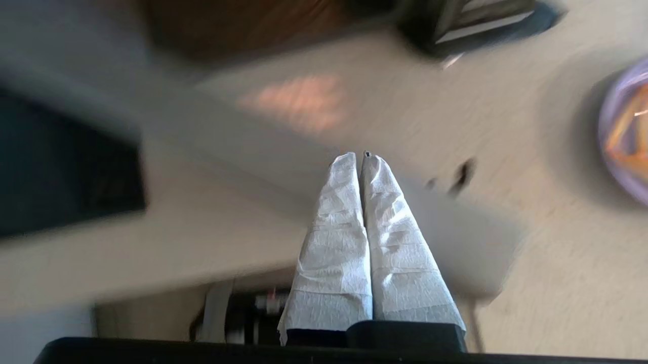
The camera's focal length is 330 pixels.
farther from camera (the spot at pixel <95, 329> vs the spot at pixel <144, 42>): The spot at pixel <95, 329>
the spot at pixel <551, 103> range from camera: 39.4 cm
estimated depth of the spot at pixel <519, 144>: 39.6 cm
